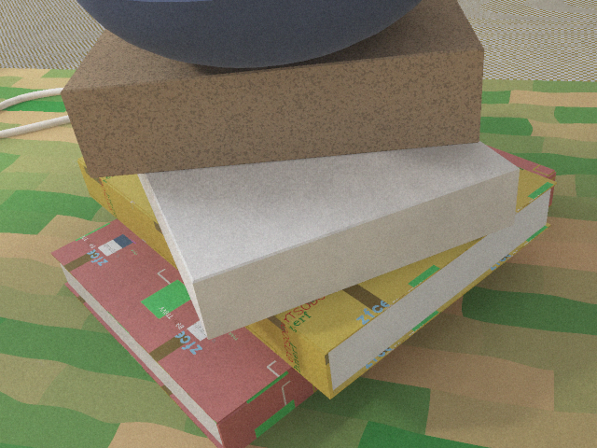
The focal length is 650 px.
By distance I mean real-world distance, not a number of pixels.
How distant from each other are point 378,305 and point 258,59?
113 mm

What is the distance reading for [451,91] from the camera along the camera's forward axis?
11.56 inches

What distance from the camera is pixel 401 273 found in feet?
0.955

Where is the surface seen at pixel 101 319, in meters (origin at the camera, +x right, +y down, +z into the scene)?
(-0.111, 0.054, 0.367)

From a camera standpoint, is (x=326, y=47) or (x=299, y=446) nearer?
(x=326, y=47)

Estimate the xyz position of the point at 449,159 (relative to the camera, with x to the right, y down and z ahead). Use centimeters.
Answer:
(6.9, -3.0, 30.1)

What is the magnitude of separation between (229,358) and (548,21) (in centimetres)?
255.9

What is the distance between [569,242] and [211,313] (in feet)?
0.731

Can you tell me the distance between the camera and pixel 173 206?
0.295 meters

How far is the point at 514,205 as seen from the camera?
30.1cm

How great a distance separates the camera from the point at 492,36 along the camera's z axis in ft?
8.043

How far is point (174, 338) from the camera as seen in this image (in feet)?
1.030

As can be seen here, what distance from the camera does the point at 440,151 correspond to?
1.007 feet

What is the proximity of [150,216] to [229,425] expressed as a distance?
0.127m

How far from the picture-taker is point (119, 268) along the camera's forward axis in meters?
0.363

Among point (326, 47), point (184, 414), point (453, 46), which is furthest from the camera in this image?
point (184, 414)

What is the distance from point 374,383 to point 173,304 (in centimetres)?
10.8

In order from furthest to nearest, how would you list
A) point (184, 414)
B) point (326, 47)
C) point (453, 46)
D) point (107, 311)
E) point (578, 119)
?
point (578, 119) → point (107, 311) → point (184, 414) → point (453, 46) → point (326, 47)

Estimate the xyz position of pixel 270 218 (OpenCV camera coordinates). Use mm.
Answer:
(-12, -2, 279)

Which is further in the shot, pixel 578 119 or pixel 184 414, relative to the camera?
pixel 578 119

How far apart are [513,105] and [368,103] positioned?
0.846 feet

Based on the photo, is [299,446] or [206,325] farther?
[299,446]

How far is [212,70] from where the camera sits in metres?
0.295
